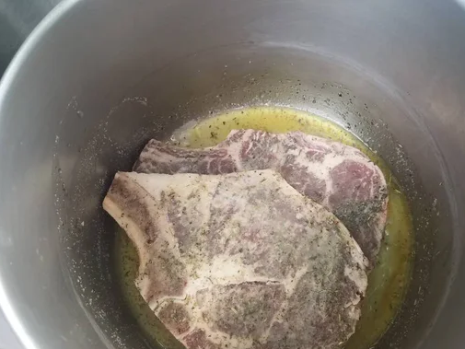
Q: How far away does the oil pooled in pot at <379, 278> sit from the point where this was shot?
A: Around 66.1 cm.
